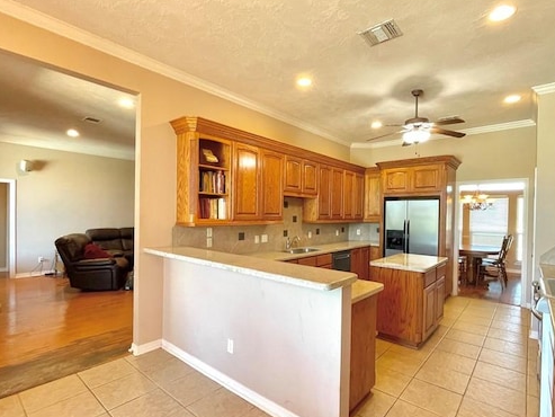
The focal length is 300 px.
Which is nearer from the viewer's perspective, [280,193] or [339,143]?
[280,193]

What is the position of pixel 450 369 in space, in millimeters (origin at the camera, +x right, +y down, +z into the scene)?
(1620, 1501, 2724)

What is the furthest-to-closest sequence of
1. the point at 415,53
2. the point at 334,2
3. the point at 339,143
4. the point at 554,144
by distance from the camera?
1. the point at 339,143
2. the point at 554,144
3. the point at 415,53
4. the point at 334,2

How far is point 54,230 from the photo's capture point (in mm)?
7093

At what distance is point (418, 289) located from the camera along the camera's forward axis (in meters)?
3.12

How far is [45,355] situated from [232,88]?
3499 millimetres

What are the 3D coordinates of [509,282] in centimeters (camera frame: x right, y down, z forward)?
(521, 166, 658)

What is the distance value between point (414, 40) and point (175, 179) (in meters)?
2.67

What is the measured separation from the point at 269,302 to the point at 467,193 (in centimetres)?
832

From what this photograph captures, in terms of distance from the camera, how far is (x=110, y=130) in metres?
5.90

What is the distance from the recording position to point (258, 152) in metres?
3.86

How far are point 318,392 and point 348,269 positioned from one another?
11.2 ft

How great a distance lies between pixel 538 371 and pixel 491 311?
81.6 inches

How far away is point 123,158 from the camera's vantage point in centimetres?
831

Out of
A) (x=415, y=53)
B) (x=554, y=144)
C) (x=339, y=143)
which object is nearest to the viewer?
(x=415, y=53)

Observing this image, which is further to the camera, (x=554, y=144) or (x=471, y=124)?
(x=471, y=124)

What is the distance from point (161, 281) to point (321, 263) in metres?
2.18

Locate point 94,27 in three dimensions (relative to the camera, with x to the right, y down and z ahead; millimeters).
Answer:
(-1534, -1508, 2601)

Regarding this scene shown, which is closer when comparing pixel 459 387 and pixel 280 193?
pixel 459 387

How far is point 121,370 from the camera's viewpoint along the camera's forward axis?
8.89 feet

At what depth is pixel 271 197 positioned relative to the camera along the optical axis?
13.2ft

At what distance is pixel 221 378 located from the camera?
2.49m

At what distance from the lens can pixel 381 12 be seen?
229cm
